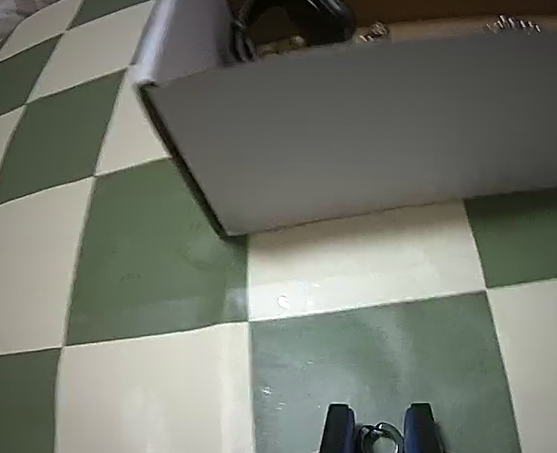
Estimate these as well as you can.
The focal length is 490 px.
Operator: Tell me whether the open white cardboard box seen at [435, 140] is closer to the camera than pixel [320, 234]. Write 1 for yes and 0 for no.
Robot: 1
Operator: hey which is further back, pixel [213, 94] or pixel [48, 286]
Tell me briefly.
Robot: pixel [48, 286]
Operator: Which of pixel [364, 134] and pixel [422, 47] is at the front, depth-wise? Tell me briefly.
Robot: Pixel [422, 47], by the look of it.
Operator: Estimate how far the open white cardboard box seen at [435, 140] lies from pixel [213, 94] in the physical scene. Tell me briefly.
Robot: About 6.5 cm, straight-line.
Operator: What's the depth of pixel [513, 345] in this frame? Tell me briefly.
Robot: Maybe 12.8 cm.
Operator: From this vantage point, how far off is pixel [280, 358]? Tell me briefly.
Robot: 14.4 cm, roughly.
